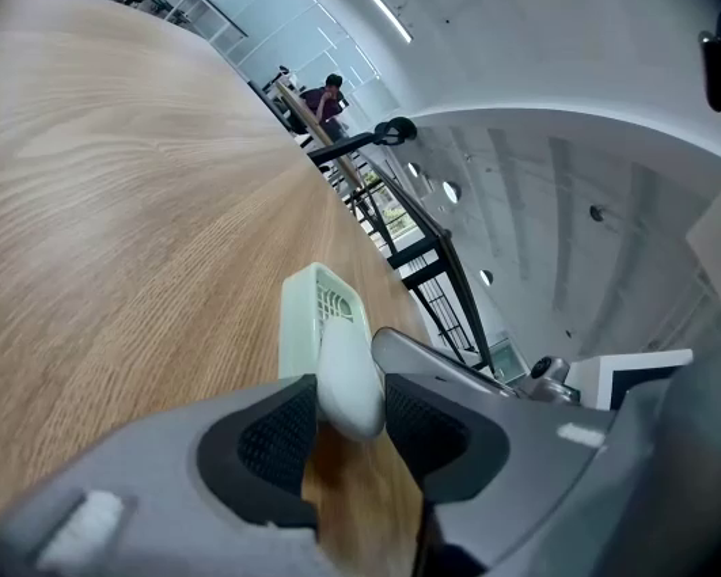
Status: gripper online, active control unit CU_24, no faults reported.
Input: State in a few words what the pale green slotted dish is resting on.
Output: A wood-grain tabletop.
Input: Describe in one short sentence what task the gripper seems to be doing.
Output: The gripper seems to be placing a white bar into a pale green dish or picking it up from there.
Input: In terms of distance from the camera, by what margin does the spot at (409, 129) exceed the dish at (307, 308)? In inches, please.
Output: 26.0 inches
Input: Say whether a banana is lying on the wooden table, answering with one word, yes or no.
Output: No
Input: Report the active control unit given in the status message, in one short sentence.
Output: The active control unit is CU_24.
